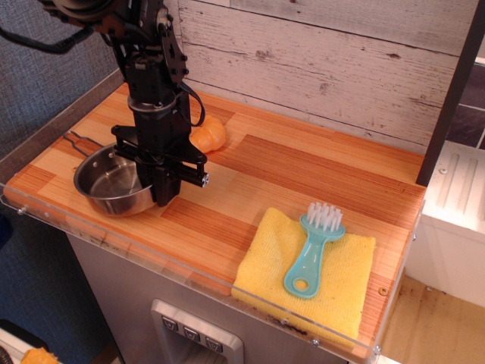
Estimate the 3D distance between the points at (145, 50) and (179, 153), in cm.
8.9
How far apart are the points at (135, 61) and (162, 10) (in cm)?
4.7
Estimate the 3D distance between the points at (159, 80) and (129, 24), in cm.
6.7
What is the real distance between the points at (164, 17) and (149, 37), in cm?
2.6
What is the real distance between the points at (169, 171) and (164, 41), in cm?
11.8
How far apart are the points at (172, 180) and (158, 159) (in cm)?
2.4
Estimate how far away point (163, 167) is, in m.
0.408
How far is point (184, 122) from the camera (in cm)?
41.6
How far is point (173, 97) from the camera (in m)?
0.384
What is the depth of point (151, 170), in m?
0.430
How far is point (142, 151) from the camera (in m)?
0.422
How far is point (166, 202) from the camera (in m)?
0.435
